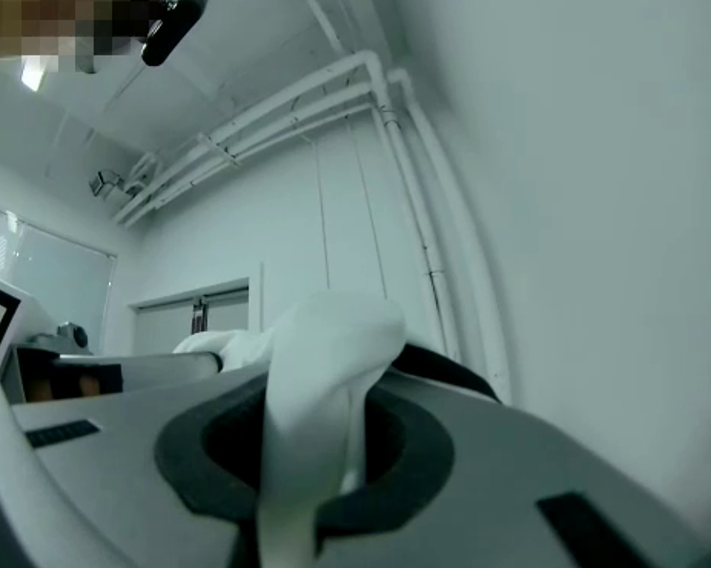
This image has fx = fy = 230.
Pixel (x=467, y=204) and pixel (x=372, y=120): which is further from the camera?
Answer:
pixel (x=372, y=120)
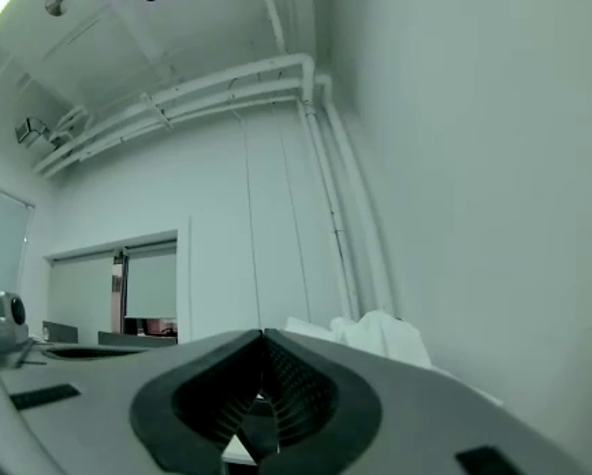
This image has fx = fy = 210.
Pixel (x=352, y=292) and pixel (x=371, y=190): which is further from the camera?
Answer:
pixel (x=371, y=190)
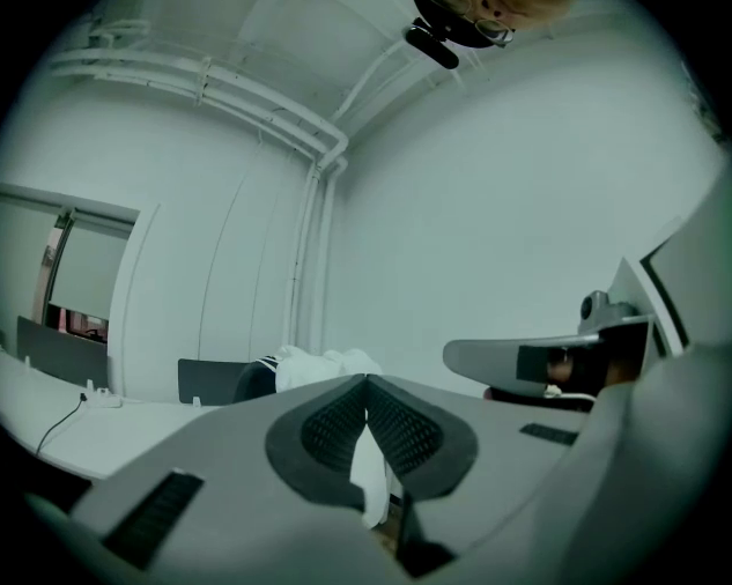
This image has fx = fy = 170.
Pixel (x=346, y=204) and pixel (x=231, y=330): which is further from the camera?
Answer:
pixel (x=346, y=204)
